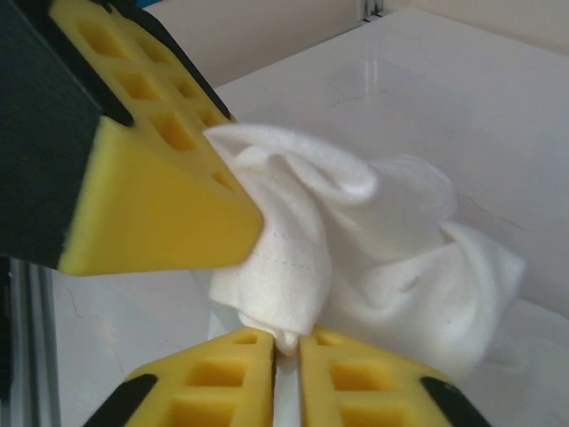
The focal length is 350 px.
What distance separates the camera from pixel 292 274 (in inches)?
3.15

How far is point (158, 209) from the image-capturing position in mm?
66

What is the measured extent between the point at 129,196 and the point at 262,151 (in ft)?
0.10

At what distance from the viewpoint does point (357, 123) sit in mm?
453

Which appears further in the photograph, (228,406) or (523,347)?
(523,347)

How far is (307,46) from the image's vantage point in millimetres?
711

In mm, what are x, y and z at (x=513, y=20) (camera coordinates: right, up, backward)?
(340, 284, -510)

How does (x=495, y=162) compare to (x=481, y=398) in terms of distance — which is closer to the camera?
(x=481, y=398)

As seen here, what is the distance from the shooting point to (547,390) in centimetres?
23.1

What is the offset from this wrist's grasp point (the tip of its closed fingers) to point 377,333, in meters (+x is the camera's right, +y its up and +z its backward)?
(0.026, -0.001, -0.006)

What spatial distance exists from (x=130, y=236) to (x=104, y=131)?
20 mm

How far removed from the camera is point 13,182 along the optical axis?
0.211 ft

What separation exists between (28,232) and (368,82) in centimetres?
51.6

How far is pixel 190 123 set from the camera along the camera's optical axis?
3.17 inches

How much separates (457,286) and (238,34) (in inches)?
25.15

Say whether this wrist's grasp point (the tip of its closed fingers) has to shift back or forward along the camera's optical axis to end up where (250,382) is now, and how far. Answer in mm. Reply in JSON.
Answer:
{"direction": "back", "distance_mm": 31}

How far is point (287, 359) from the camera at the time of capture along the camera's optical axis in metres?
0.08

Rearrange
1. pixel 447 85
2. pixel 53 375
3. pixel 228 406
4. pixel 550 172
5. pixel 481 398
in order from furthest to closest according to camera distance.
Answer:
pixel 447 85, pixel 550 172, pixel 53 375, pixel 481 398, pixel 228 406

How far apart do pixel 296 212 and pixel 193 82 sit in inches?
1.90

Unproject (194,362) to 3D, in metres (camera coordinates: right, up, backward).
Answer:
(-0.018, -0.030, -0.070)

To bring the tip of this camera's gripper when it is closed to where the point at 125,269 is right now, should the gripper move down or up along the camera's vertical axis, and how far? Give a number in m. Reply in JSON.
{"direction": "up", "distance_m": 0.022}

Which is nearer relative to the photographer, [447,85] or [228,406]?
[228,406]

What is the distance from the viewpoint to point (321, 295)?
0.08m

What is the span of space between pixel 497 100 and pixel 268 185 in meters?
0.46

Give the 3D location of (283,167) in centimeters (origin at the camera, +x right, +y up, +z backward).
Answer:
(0.0, 1.1, -8.3)

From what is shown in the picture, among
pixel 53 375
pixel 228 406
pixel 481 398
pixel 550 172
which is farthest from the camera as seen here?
pixel 550 172

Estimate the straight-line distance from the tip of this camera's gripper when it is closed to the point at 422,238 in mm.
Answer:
47
